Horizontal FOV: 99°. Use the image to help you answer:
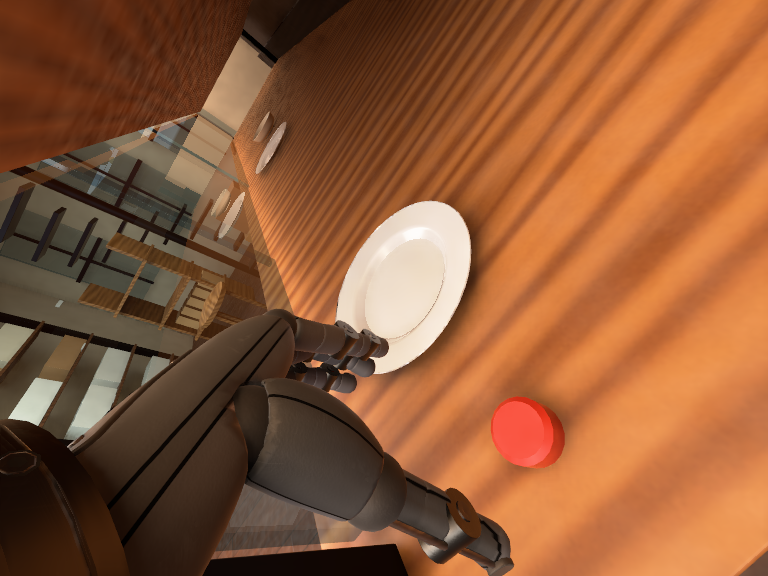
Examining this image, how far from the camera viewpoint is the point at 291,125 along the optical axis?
139.9cm

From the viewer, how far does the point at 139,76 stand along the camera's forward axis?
60.8 cm

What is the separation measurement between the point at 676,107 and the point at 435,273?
23.5 cm

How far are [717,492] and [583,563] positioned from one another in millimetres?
80

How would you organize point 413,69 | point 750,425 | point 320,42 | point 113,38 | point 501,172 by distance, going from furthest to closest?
1. point 320,42
2. point 413,69
3. point 113,38
4. point 501,172
5. point 750,425

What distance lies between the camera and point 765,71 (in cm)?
21.6

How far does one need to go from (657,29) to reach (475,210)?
0.695 ft

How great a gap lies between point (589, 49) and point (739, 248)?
265 millimetres

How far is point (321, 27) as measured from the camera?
76.62 inches

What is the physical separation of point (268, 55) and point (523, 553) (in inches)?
173.05

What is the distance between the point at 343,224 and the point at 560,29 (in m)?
0.405

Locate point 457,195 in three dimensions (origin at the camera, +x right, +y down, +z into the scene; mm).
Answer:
(90, -113, 399)

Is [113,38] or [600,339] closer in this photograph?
[600,339]

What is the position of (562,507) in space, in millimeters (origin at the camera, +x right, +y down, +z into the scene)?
(111, 137, 204)

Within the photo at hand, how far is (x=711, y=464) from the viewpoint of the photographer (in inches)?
6.54

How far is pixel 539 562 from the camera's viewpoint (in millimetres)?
201

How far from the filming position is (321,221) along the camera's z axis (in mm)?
697

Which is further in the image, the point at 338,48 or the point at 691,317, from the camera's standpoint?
the point at 338,48

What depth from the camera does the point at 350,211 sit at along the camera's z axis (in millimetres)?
609

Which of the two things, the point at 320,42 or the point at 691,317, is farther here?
the point at 320,42

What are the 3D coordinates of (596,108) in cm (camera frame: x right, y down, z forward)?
(19.6, -16.5, 30.2)

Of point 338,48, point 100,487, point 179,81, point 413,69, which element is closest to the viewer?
point 100,487

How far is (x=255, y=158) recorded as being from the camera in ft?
5.911
